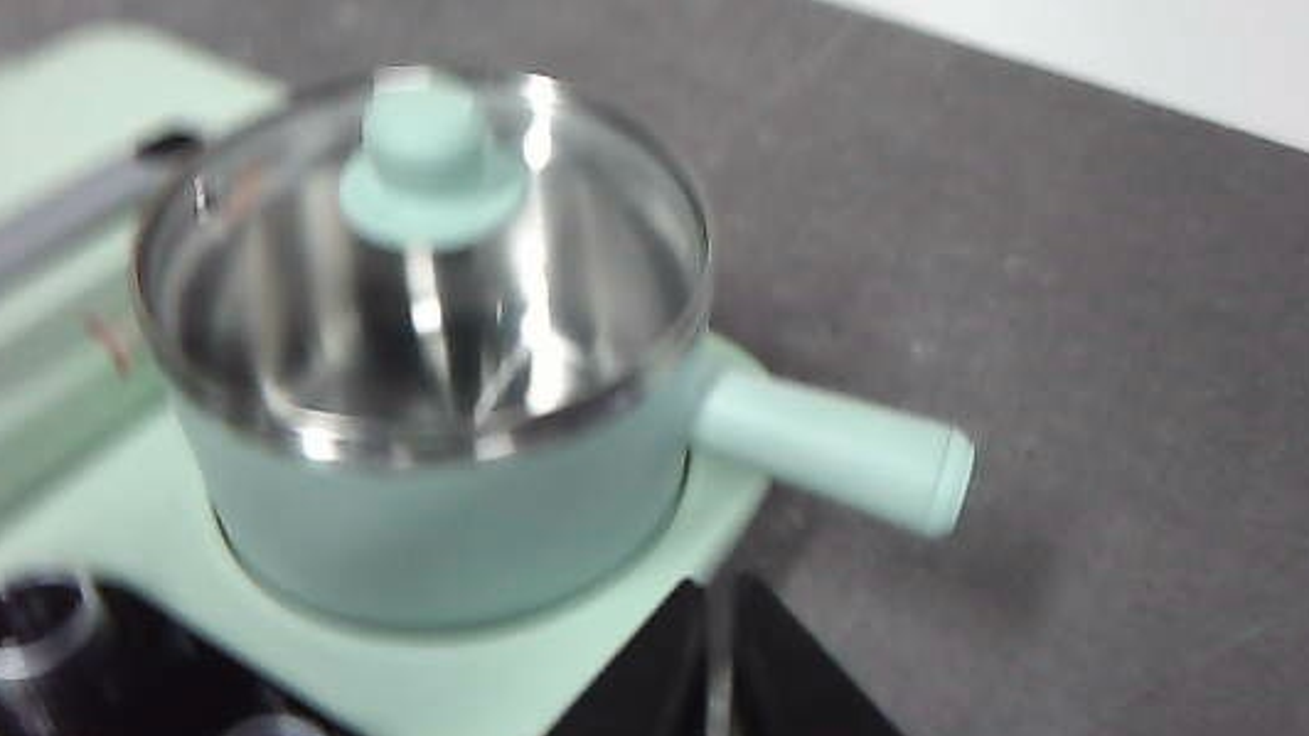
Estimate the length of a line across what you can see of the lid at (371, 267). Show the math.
True size ≈ 15.2 cm
Edge pixels: (135, 286), (707, 241)
Apparent size = sqrt((707 - 135)^2 + (286 - 241)^2) = 574 px
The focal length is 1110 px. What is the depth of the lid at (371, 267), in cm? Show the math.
Depth = focal length * true size / apparent size = 1110 * 15.2 / 574 = 29.4 cm
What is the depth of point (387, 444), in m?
0.261
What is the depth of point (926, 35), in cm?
71.5
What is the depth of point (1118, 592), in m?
0.423
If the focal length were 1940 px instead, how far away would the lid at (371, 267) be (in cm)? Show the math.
Depth = focal length * true size / apparent size = 1940 * 15.2 / 574 = 51.4 cm
